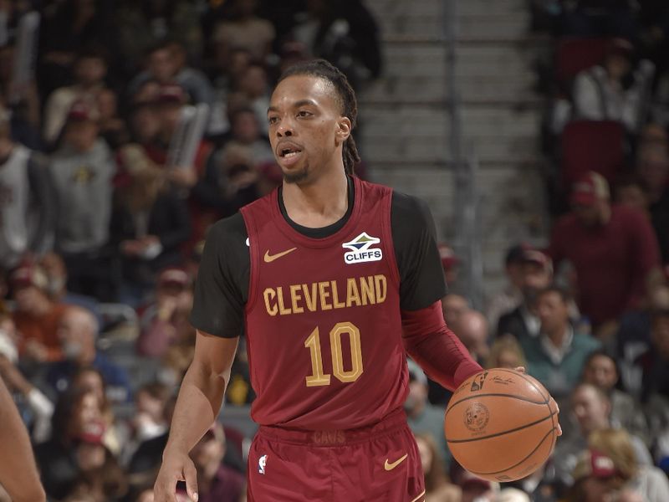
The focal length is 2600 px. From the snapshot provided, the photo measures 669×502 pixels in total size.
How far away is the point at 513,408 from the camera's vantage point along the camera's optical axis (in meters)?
7.59

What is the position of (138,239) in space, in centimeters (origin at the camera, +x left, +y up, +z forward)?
(150, 9, 1986)

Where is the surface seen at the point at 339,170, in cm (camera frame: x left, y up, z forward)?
(-2, 25, 805)

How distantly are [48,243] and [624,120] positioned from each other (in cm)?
541

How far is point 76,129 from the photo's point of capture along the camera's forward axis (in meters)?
20.3

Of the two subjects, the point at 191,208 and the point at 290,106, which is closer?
the point at 290,106

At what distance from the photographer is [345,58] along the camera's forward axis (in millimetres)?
23078

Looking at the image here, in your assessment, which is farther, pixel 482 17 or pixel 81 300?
pixel 482 17

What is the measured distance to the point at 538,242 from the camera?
22.2 metres

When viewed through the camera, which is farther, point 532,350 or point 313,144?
point 532,350

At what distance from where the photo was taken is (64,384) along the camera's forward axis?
16672 mm

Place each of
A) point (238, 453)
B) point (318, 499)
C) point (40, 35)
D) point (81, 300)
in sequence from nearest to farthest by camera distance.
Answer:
point (318, 499) → point (238, 453) → point (81, 300) → point (40, 35)

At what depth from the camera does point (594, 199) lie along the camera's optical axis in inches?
746

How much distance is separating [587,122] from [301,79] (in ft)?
46.1

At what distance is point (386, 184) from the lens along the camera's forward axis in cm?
2283

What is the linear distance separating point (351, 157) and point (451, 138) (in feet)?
41.8

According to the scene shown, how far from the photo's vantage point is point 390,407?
7.84m

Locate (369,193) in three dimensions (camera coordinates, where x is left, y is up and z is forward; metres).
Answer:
(-0.11, 0.18, 8.16)

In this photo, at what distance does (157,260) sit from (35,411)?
146 inches

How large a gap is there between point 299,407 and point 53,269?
1103 cm

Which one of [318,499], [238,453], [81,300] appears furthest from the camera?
[81,300]

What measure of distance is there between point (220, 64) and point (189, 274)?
16.5ft

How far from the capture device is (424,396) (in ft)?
50.6
